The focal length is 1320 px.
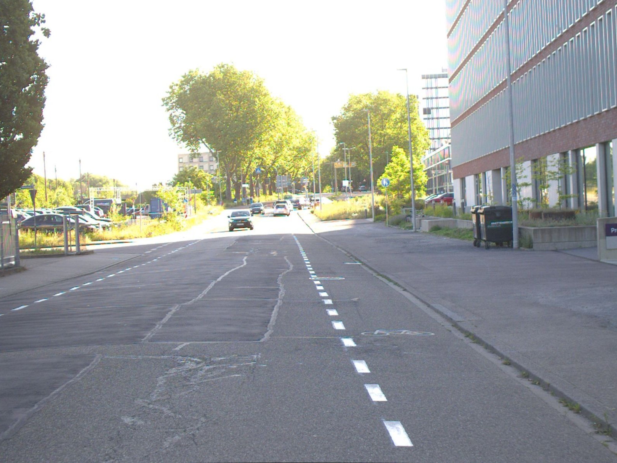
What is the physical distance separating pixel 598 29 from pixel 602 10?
881mm

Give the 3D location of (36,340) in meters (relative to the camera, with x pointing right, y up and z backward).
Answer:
(-3.25, -1.30, -15.77)

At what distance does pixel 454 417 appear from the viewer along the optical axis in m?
9.66

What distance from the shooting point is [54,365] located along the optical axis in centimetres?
1303

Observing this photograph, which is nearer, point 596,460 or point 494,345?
point 596,460

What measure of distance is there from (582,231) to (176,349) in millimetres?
25957

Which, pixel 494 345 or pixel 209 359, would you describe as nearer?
pixel 209 359

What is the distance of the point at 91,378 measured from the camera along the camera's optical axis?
1184cm

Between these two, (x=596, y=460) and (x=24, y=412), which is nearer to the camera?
(x=596, y=460)

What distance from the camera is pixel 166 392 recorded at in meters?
10.9

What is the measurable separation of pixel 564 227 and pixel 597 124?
858 cm

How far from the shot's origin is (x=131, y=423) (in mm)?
9411

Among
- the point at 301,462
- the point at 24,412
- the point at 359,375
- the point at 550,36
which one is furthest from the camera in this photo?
the point at 550,36

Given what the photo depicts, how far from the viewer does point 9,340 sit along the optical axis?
15942mm

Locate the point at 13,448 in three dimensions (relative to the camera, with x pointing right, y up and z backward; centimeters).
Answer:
(-186, -136, -833)

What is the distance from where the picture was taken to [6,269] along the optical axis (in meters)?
37.4

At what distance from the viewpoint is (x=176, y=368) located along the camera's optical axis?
12.7 meters

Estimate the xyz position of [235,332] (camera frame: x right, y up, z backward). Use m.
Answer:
(-0.88, -1.21, -16.00)

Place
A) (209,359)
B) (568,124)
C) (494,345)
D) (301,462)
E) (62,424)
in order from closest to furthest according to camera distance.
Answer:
(301,462), (62,424), (209,359), (494,345), (568,124)

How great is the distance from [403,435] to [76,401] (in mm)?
2962

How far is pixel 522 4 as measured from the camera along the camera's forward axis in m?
64.0

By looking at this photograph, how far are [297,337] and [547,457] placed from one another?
24.0 feet

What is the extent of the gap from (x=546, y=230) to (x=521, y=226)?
7.32 feet
